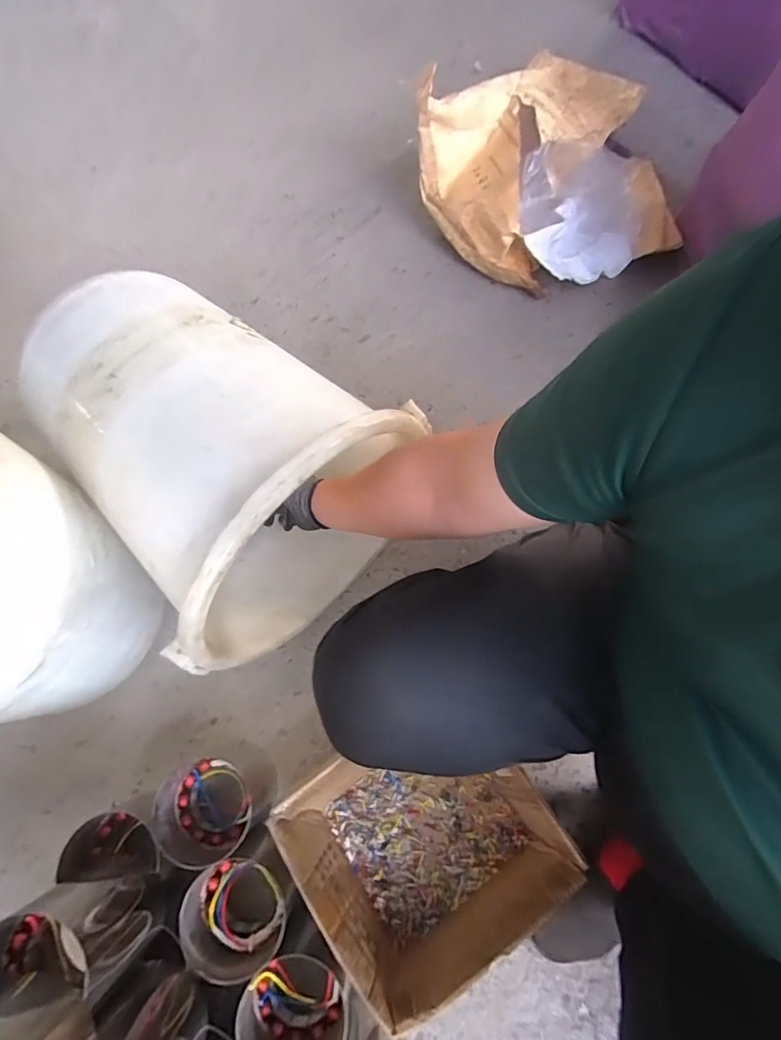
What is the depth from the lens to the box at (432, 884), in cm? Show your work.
Edges: (332, 760), (481, 976)
Real span across the line of sight ≈ 36.2 cm
Span in pixels = sqrt((481 - 332)^2 + (976 - 760)^2) = 262 px
Focal length ≈ 490 px
Depth = focal length * real span / span in pixels = 490 * 36.2 / 262 = 67.7 cm
